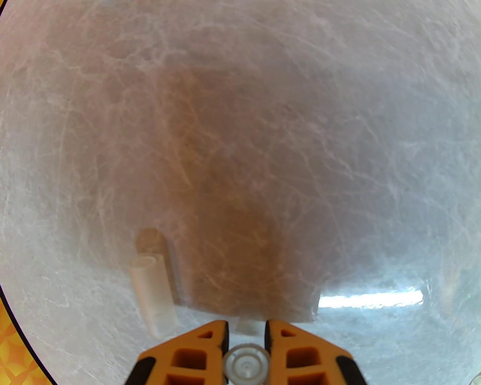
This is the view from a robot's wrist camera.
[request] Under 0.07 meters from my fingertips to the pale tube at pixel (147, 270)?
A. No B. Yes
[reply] B
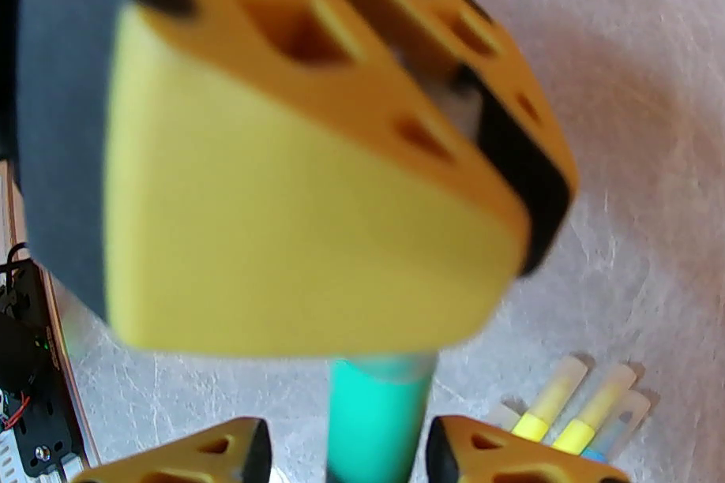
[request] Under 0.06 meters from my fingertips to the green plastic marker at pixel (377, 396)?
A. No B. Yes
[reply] B
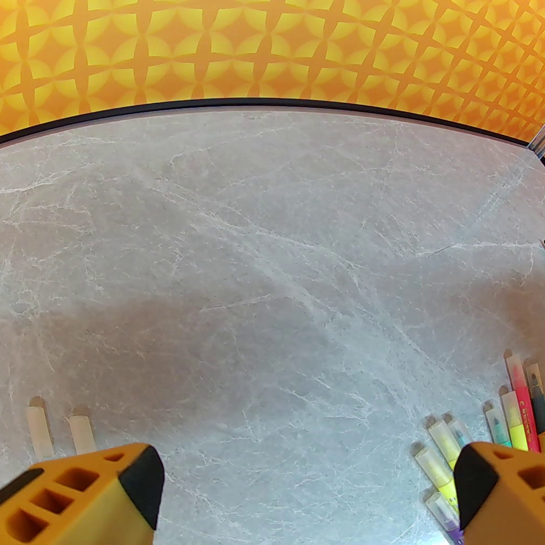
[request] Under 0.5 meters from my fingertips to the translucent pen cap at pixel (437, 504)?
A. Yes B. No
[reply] A
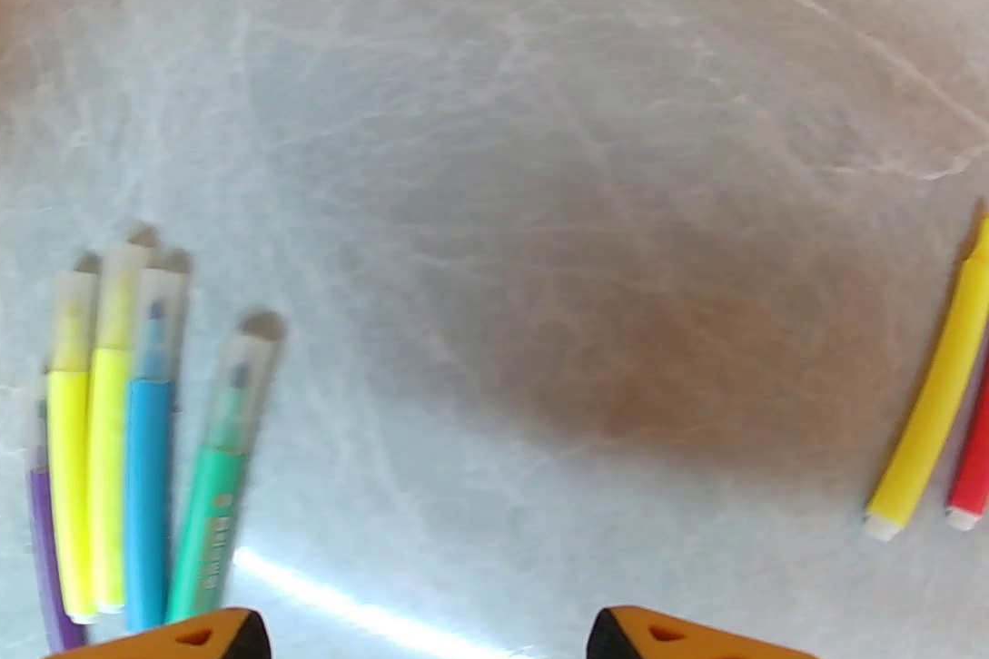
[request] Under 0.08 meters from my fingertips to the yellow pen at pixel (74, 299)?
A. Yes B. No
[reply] B
